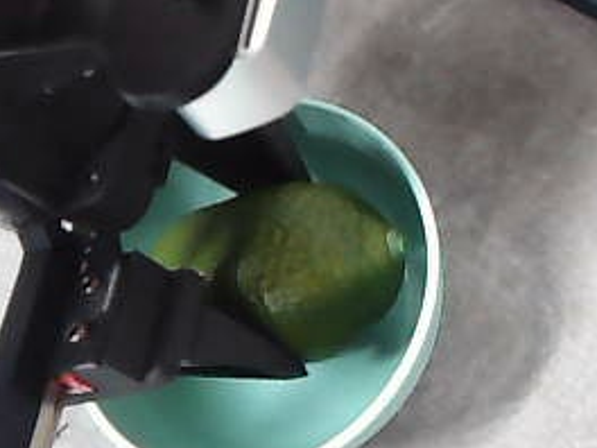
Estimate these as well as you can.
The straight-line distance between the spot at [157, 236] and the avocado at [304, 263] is 6.3 centimeters.
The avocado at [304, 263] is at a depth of 27.7 centimeters.
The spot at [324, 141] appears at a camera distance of 31.7 centimeters.
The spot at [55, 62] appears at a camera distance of 20.1 centimeters.
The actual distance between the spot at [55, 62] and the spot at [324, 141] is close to 12.9 centimeters.
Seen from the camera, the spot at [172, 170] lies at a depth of 32.9 centimeters.
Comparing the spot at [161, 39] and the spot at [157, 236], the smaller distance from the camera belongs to the spot at [161, 39].
